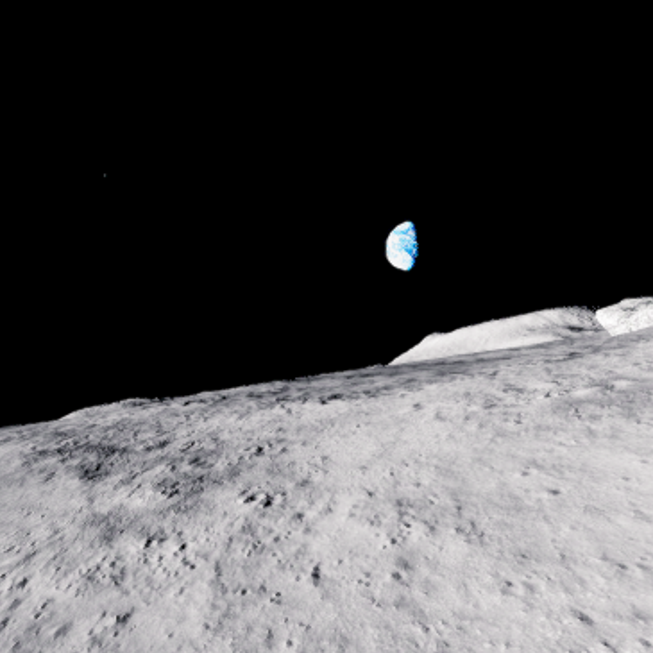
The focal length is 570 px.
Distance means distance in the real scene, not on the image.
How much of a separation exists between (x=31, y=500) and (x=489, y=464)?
21.5 m

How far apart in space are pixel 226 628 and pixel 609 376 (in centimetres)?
1846

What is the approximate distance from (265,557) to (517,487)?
22.0 ft

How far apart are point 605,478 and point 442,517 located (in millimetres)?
3921

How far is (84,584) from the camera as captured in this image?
52.9 ft

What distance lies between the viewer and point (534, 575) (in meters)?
11.8

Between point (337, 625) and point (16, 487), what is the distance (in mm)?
25745

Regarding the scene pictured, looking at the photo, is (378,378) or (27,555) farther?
(378,378)

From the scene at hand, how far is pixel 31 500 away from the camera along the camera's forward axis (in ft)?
89.1

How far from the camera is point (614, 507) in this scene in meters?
13.4

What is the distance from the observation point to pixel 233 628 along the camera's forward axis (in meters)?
12.4

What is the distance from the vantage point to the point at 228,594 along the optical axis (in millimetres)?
13863

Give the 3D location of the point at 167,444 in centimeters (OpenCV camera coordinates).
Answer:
(-1043, 750, 3682)

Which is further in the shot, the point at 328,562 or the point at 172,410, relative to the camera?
the point at 172,410

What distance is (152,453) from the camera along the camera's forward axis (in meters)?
34.1

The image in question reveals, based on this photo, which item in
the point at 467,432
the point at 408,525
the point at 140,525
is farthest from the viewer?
the point at 467,432

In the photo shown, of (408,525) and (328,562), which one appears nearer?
(328,562)

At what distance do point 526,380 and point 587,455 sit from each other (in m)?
13.4

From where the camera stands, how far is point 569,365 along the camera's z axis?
30.3 meters

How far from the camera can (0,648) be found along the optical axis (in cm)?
1344

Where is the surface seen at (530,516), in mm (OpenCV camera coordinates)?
(4477, 4205, 14090)

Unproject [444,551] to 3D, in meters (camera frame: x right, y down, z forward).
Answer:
(2.45, 4.84, 13.46)

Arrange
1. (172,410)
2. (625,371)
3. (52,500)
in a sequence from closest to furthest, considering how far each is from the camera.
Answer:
1. (625,371)
2. (52,500)
3. (172,410)
